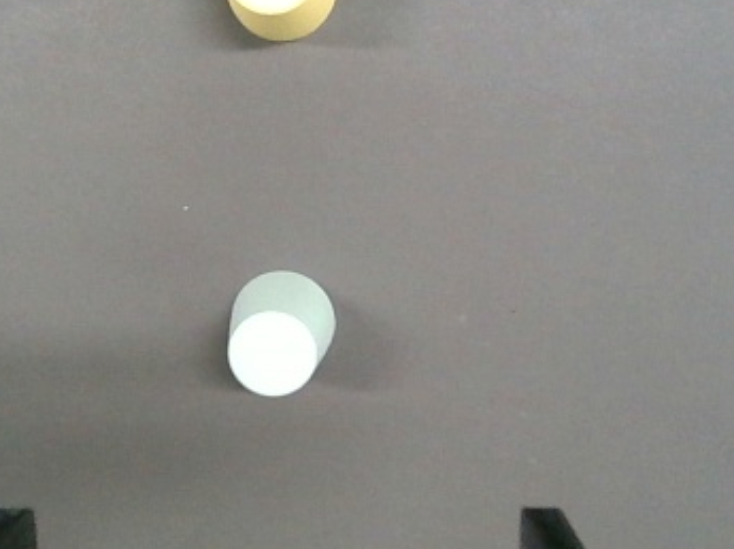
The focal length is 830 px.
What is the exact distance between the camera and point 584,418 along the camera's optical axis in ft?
2.043

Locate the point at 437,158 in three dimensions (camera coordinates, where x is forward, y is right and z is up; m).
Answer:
(0.582, 0.049, 0.082)

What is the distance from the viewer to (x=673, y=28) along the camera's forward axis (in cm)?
56.7

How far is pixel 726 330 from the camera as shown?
2.003 ft

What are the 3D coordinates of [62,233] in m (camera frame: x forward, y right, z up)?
(0.588, -0.222, 0.030)

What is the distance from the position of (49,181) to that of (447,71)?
295mm

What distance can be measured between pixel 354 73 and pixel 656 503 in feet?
1.282

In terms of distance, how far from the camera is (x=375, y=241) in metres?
0.594

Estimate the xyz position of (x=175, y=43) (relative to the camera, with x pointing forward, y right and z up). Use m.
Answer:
(0.563, -0.134, 0.161)

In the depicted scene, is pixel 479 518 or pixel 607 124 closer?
pixel 607 124

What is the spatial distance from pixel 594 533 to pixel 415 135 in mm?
331

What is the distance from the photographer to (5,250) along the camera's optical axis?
590mm

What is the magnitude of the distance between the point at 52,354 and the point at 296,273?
7.68 inches

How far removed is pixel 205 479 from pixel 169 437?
4.3cm

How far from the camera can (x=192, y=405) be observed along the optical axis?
2.021ft

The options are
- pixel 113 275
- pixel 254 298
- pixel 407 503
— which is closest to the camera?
pixel 254 298

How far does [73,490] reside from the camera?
2.062 feet

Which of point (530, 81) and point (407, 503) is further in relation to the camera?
point (407, 503)

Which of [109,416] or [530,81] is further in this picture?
[109,416]

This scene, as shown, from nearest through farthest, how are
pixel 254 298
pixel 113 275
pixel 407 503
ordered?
1. pixel 254 298
2. pixel 113 275
3. pixel 407 503

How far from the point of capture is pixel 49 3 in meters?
0.556

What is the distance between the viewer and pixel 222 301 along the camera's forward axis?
1.969ft

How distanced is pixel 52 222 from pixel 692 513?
52.4 centimetres
